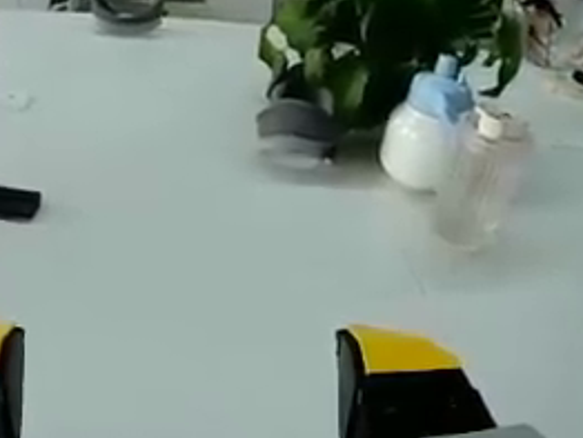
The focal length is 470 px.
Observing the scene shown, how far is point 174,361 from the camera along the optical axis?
12.58 inches

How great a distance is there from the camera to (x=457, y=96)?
0.498 metres

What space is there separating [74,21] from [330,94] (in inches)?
29.36

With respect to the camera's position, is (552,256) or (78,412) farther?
(552,256)

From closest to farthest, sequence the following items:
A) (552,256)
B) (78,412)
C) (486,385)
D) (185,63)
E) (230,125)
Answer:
(78,412), (486,385), (552,256), (230,125), (185,63)

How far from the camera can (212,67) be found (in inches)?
32.00

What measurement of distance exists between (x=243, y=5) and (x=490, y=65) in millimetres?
2275

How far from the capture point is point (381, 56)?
1.735 feet

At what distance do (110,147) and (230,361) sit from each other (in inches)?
12.75

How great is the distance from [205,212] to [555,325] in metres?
0.378

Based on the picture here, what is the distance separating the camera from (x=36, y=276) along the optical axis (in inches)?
13.55

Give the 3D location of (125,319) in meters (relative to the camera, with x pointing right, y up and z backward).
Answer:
(-0.122, -0.080, -0.338)

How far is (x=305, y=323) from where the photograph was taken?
1.229ft

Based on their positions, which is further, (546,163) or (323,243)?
(546,163)

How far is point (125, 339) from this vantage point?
12.75 inches

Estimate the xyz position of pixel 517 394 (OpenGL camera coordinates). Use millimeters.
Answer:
(192, -152, -339)

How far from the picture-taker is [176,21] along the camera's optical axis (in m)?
1.058

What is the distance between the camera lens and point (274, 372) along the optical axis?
0.331 meters

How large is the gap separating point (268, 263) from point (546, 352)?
0.281 metres

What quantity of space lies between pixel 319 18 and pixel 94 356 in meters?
0.484

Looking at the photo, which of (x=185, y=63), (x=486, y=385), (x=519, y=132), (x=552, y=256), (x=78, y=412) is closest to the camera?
(x=78, y=412)

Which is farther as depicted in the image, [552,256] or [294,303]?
[552,256]

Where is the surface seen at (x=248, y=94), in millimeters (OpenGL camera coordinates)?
(-68, 199, -731)
